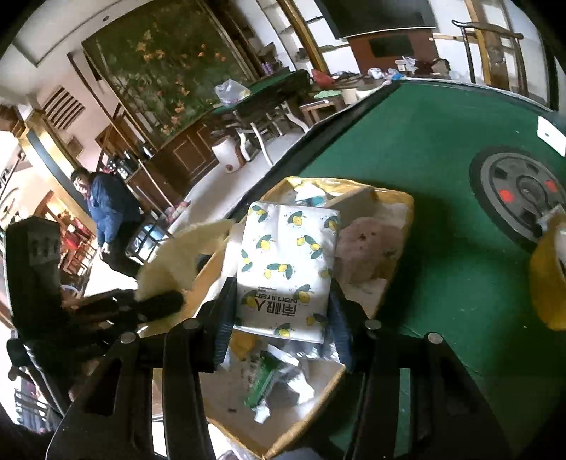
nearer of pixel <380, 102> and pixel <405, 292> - pixel <405, 292>
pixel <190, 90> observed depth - 9.2 feet
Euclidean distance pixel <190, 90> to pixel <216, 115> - 5.2 feet
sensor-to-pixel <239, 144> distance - 8.5 feet
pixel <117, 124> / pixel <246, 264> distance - 12.5 feet
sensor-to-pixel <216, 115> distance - 6.6 feet
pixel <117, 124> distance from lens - 7.9 feet
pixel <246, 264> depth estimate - 0.4 feet
